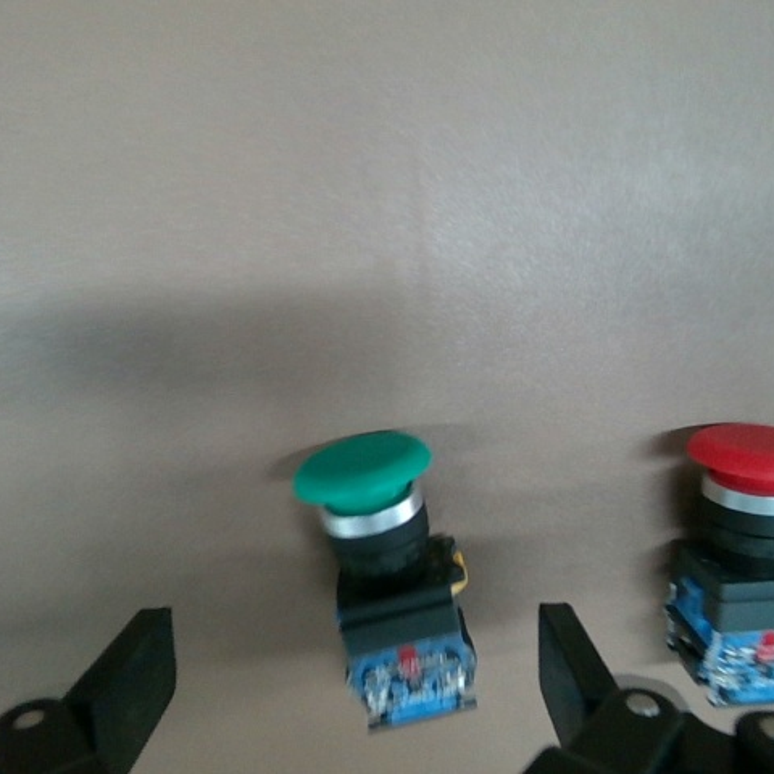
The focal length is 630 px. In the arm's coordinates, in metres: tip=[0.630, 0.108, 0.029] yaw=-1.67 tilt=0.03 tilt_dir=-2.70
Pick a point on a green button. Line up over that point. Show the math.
Green button: pixel (379, 589)
Going straight down, the gripper lands at: (357, 604)
Gap right in the image ≈ 0.007 m
Gap up in the image ≈ 0.003 m
Image right, in the arm's axes = (cos(yaw), sin(yaw)) = (cos(-1.67), sin(-1.67)) = (-0.099, -0.995)
Image up, in the arm's axes = (-sin(yaw), cos(yaw)) = (0.995, -0.099)
Move = gap right · image right + gap up · image up = 0.007 · (-0.099, -0.995) + 0.003 · (0.995, -0.099) = (0.002, -0.007) m
Goal = tip + move = (0.630, 0.108) + (0.002, -0.007) = (0.632, 0.101) m
Distance to move = √(0.002² + (-0.007)²) = 0.007 m
Lined up already (within 0.02 m)? 0.007 < 0.02, so yes
